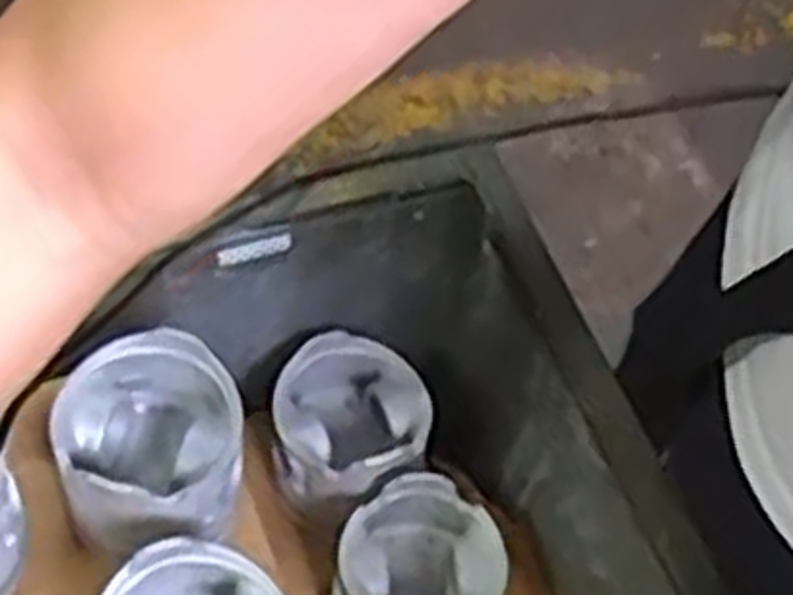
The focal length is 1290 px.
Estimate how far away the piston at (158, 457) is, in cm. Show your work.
Edge pixels: (126, 335), (126, 557)
Physical span ≈ 11.0 cm
Apparent span = 557 - 335 = 222 px
Depth = focal length · physical span / apparent span = 1290 · 11.0 / 222 = 63.9 cm
